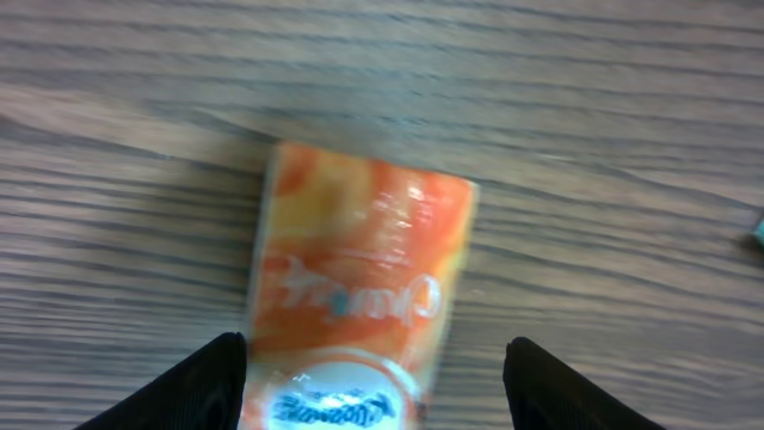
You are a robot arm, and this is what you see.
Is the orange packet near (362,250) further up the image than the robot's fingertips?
Yes.
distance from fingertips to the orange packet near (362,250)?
0.026 m.
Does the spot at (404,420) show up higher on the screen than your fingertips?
No.
